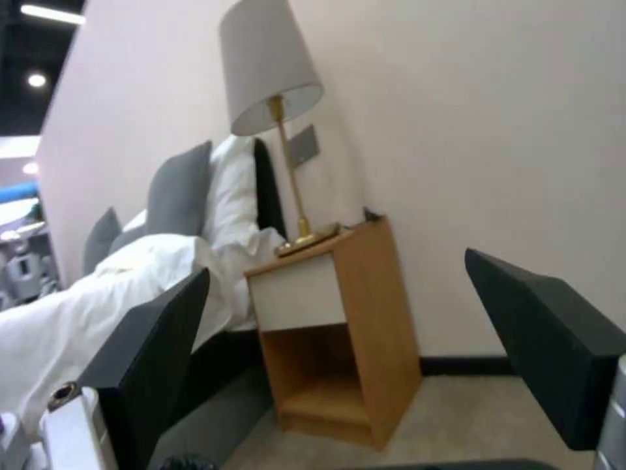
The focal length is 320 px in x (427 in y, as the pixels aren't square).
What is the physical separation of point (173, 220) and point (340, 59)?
2.415ft

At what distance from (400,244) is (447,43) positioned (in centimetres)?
46.7

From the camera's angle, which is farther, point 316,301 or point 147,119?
point 147,119

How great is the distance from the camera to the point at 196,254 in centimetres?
86.9

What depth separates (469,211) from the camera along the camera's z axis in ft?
3.00

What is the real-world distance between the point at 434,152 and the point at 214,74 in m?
1.06

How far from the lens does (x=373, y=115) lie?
1057mm

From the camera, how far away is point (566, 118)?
746 mm

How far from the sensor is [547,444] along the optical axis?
2.216 feet

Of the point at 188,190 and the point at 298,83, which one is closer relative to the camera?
the point at 298,83

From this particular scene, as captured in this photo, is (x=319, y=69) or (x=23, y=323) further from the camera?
(x=319, y=69)

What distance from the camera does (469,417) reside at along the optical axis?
831mm

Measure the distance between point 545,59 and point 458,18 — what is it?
0.23m

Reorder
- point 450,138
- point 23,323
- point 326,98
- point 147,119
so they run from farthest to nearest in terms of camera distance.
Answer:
1. point 147,119
2. point 326,98
3. point 450,138
4. point 23,323

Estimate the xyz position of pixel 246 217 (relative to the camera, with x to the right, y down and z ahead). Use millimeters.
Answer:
(-262, -38, 1269)

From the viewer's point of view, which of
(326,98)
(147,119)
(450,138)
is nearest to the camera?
(450,138)

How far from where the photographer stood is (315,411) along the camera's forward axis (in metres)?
1.00

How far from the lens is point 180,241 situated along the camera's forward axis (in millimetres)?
904

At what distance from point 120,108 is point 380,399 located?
7.206ft

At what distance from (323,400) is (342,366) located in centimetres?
17.5

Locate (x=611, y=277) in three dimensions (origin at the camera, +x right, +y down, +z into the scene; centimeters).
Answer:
(69.7, 8.2, 74.2)

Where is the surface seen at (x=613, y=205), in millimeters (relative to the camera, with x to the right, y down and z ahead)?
(680, -42, 721)

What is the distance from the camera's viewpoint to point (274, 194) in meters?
1.38
